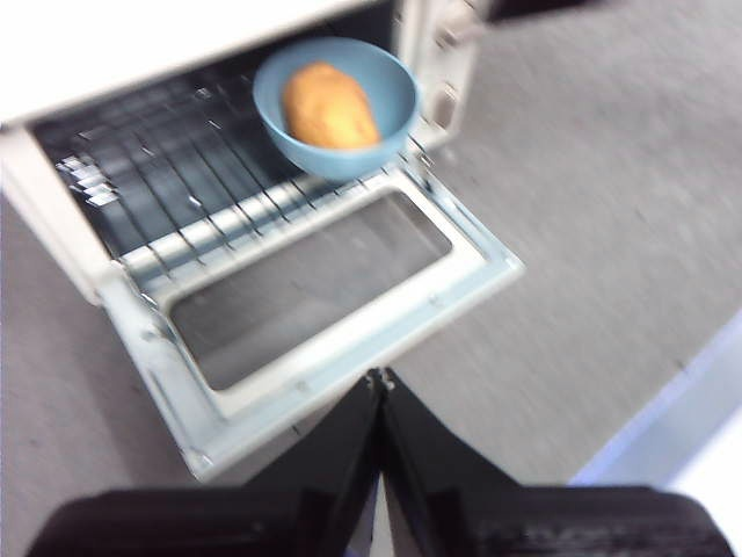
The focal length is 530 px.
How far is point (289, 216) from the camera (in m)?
0.462
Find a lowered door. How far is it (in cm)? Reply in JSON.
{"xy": [347, 338], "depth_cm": 39.0}
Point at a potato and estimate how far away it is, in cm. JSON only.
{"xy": [331, 106], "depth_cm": 39.0}
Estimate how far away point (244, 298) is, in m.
0.445
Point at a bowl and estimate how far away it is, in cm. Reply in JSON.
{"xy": [347, 163], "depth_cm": 38.4}
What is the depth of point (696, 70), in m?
0.658
